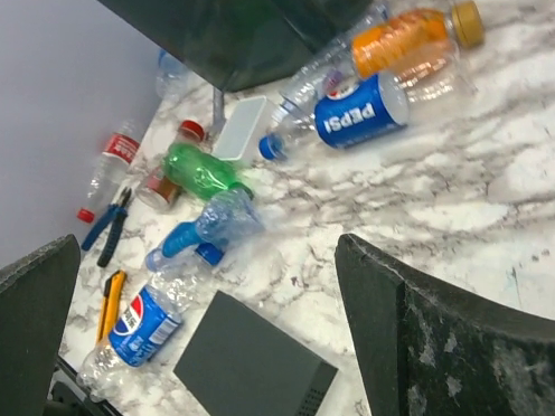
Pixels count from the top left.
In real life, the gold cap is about 4.2 centimeters long.
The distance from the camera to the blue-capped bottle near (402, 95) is 41.5 centimeters.
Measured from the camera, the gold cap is 39.5 centimeters away.
